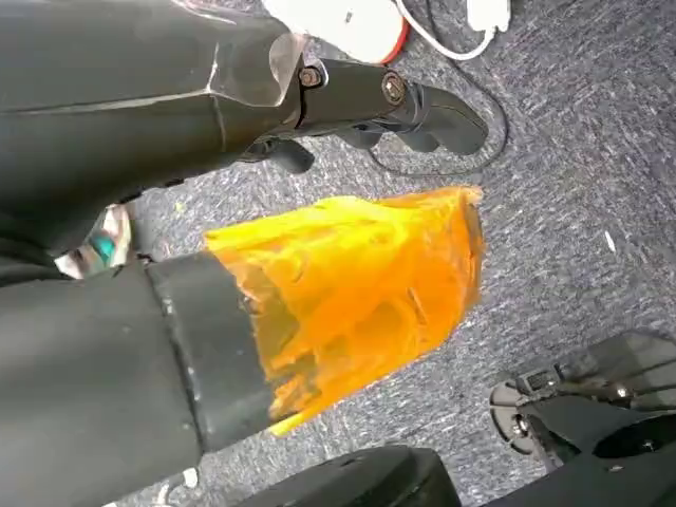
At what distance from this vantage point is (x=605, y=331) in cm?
52.6

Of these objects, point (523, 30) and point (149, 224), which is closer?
point (523, 30)

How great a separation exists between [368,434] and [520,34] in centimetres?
64.1

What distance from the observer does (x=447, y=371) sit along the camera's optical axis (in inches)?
25.81

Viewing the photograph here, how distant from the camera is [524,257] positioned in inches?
23.11

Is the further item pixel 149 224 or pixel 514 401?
pixel 149 224

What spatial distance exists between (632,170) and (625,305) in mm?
161

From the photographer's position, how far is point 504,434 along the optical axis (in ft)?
1.92

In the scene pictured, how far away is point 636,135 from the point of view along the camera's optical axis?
50.7 centimetres

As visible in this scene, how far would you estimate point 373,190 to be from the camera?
28.31 inches

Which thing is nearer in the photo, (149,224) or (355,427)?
(355,427)

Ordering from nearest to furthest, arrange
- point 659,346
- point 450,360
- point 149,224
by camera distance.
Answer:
1. point 659,346
2. point 450,360
3. point 149,224

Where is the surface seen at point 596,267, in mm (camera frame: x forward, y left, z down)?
(533, -318, 18)

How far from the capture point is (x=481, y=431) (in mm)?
622

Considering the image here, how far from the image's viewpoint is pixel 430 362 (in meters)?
0.67

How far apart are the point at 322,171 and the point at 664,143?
1.631 feet

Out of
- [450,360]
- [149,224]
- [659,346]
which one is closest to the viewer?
[659,346]

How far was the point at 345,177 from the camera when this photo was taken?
29.77 inches

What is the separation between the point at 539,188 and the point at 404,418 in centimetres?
39.8

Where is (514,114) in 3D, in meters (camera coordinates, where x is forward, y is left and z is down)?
(0.596, -0.240, -0.188)

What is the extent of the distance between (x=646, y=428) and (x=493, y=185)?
44.5 cm

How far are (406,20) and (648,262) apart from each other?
0.49 m

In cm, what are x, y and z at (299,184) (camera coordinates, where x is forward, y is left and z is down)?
(81.6, 6.7, -12.3)
